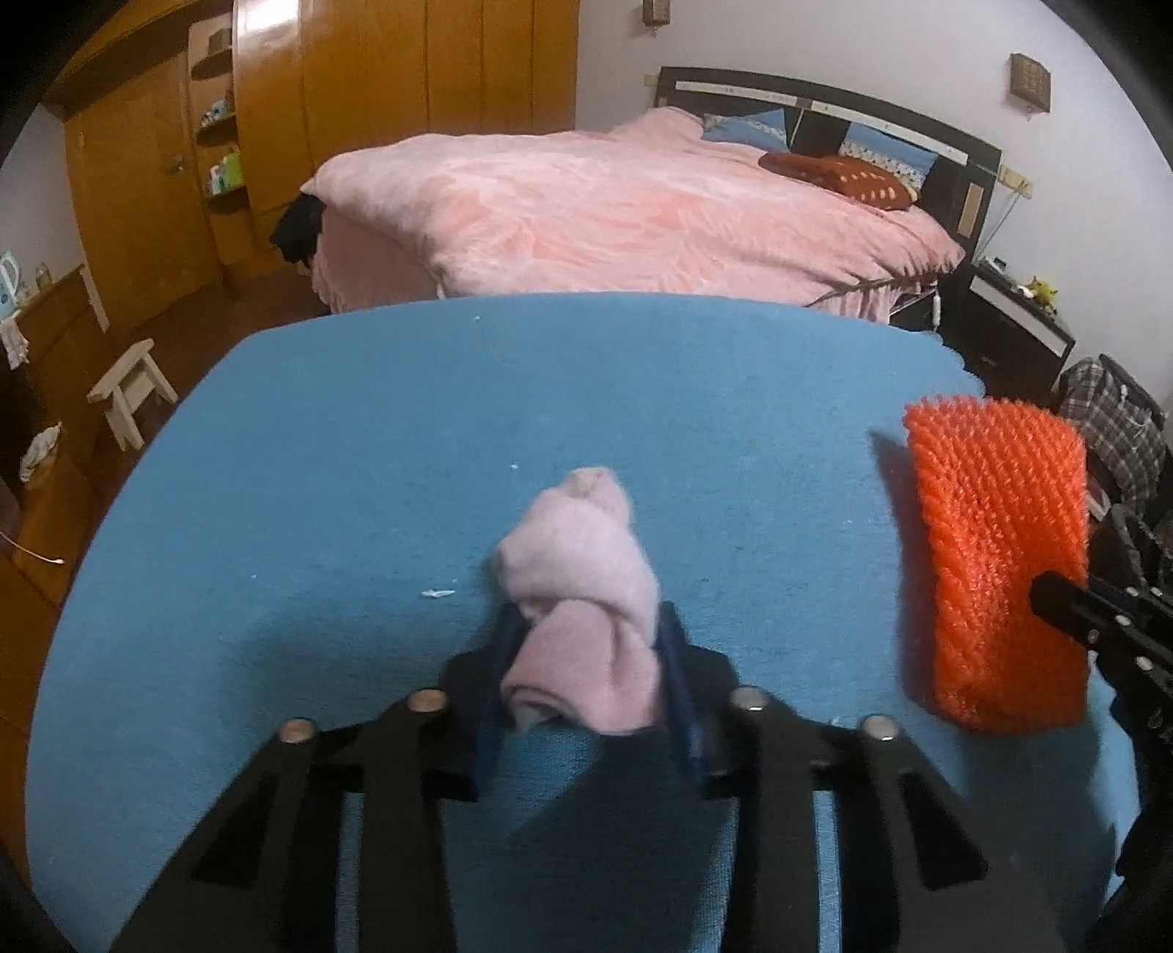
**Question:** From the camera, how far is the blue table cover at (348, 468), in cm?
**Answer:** 17.3 centimetres

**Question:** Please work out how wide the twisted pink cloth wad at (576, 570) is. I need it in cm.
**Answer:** 3.5 centimetres

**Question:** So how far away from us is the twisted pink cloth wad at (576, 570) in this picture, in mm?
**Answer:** 103 millimetres

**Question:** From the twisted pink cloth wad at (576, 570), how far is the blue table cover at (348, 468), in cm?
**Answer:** 12.5 centimetres

